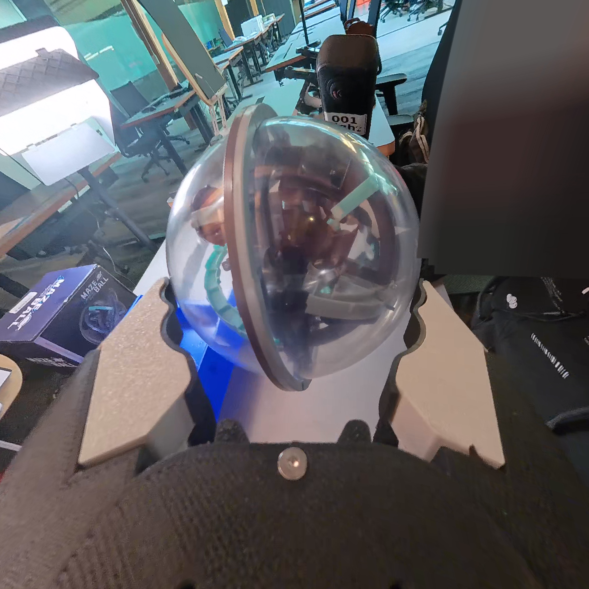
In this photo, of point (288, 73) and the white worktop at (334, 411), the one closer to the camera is the white worktop at (334, 411).
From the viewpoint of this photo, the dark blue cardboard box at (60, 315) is 430 millimeters away.
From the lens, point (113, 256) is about 2431 millimeters away.
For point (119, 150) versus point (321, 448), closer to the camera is point (321, 448).
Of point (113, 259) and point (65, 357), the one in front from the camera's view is point (65, 357).
